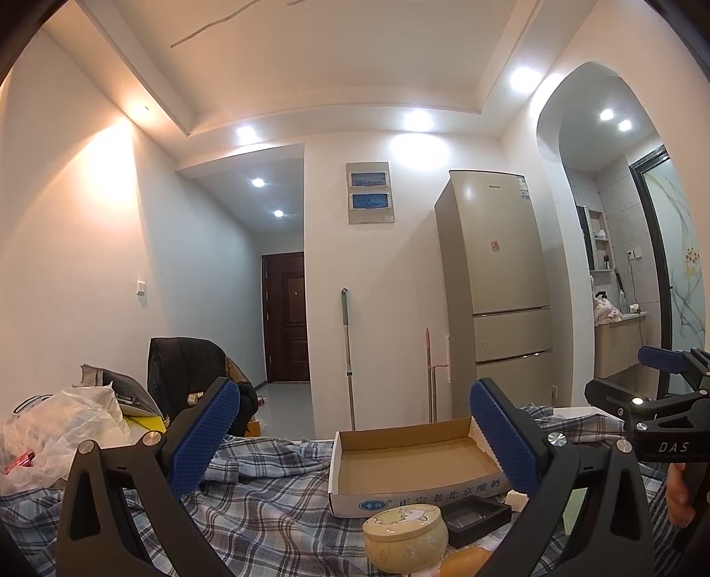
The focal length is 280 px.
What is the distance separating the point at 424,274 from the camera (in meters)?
1.848

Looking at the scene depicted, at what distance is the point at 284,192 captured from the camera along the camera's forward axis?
299.7cm

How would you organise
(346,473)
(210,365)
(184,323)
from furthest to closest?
(184,323)
(210,365)
(346,473)

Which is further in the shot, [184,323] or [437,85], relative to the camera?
[184,323]

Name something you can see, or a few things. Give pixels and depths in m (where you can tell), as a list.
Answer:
- round cream tin (404, 535)
- black tray (477, 519)
- plaid cloth (265, 503): 0.238 m

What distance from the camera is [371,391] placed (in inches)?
68.30

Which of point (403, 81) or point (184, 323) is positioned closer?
point (403, 81)

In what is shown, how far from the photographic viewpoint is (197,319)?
2447mm

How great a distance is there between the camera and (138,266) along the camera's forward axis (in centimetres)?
159.5

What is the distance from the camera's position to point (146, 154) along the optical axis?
5.088ft

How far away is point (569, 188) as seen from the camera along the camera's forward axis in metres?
1.471

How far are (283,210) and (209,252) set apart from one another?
3.863 ft

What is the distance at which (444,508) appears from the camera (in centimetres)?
23.3

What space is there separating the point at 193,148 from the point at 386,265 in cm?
192.5

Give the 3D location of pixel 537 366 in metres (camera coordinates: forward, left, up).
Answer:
(1.269, -1.030, -0.426)

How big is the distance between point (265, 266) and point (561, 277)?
426.3cm

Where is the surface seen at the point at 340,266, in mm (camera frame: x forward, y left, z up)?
(1873, 96, 149)

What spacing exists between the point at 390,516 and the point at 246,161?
2.584 m
